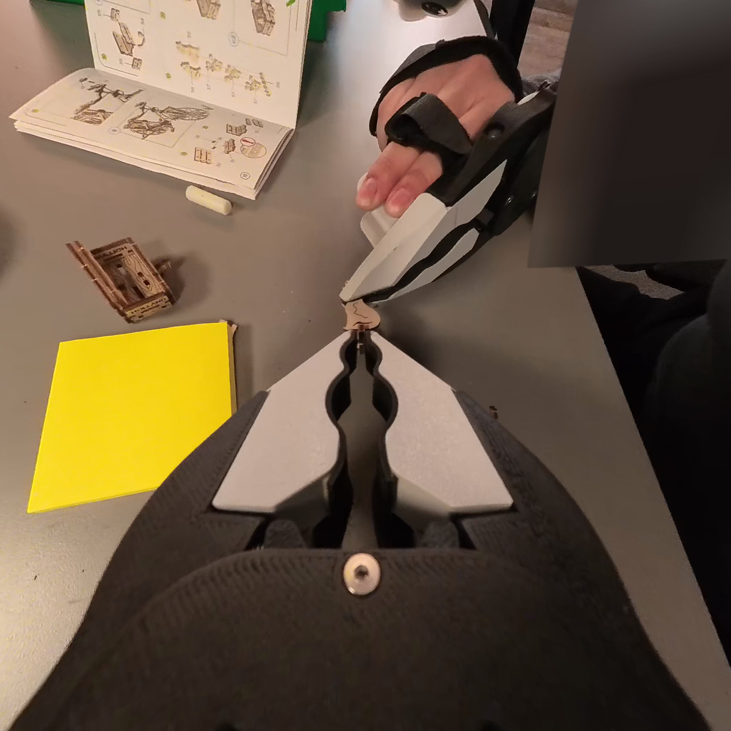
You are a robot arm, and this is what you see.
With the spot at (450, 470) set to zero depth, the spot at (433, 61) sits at 9.7 cm.
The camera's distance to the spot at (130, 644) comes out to 4.3 cm.
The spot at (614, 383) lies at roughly 19.6 cm from the camera.
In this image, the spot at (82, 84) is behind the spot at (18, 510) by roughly 10.1 cm.
